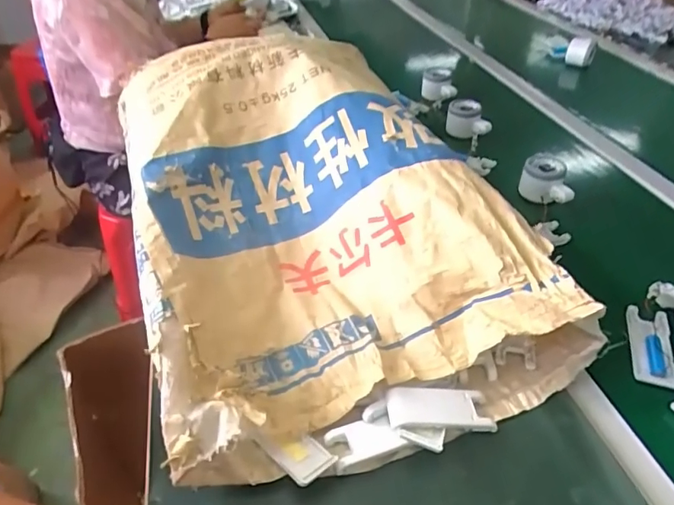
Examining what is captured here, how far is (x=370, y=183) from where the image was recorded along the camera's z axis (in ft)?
1.839

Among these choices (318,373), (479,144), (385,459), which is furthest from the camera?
(479,144)

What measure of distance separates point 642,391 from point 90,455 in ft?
3.189

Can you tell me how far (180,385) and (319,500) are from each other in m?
0.158

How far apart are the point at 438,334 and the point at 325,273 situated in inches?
6.06

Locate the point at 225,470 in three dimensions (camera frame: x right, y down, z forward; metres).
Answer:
(-0.098, 0.191, 0.429)

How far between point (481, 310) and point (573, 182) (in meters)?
0.365

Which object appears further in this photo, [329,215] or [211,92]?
[211,92]

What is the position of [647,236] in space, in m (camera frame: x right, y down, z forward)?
(0.387, -0.020, 0.624)

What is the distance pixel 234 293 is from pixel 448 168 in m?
0.272

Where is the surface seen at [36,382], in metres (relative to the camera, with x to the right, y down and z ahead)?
(-0.926, 0.400, 1.498)

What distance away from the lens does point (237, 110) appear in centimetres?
68.6

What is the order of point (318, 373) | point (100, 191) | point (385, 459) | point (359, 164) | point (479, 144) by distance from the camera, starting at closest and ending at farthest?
point (385, 459)
point (318, 373)
point (359, 164)
point (479, 144)
point (100, 191)

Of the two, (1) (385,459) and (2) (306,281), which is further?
(2) (306,281)

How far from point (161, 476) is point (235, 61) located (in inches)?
22.26

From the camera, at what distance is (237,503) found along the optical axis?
16.91 inches

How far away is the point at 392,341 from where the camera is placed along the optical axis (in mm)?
516

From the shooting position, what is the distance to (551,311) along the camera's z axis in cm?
45.0

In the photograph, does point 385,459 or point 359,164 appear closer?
point 385,459

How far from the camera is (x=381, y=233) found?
21.15 inches

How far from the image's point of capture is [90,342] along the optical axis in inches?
36.42

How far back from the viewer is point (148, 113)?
2.424ft

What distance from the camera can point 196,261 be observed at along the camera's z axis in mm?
551
